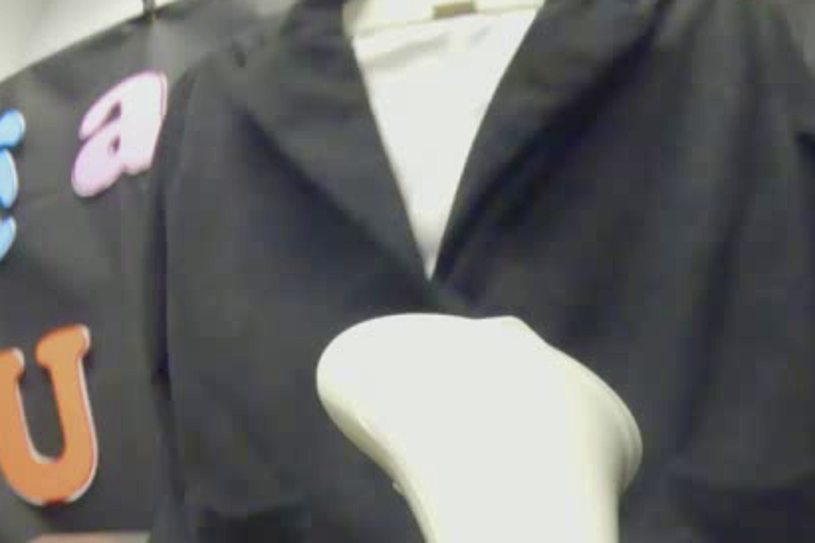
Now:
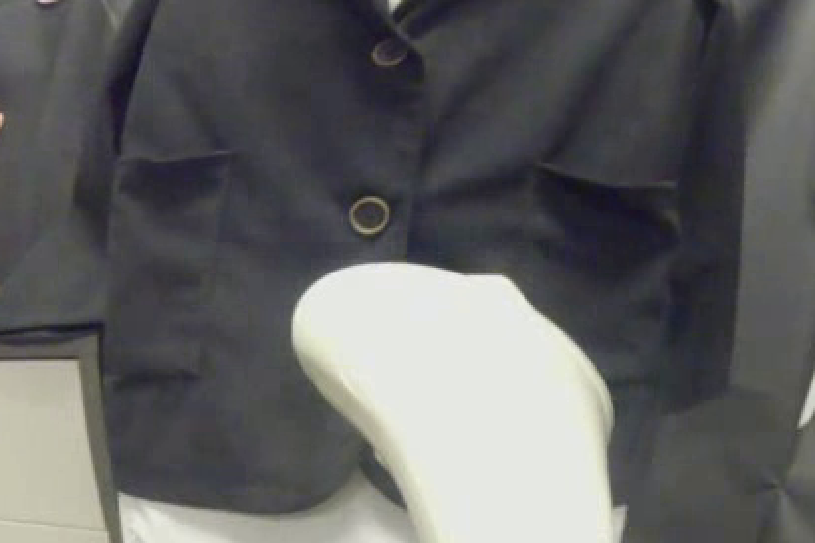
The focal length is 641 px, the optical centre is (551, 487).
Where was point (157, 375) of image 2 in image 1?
out of view
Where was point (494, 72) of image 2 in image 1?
[604, 316]
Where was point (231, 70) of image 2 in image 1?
[267, 354]
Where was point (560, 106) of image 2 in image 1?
[699, 349]
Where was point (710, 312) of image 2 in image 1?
out of view
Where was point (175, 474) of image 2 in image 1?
out of view
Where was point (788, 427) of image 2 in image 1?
out of view
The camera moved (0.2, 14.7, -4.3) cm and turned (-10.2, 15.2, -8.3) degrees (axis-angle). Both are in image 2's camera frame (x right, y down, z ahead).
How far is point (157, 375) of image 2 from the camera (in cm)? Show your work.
Same point in image 1: out of view, so can't triangulate
Estimated depth ≈ 31.5 cm
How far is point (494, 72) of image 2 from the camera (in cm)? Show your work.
Same point in image 1: (604, 316)
Lens distortion: too large to triangulate
Estimated depth ≈ 30.4 cm
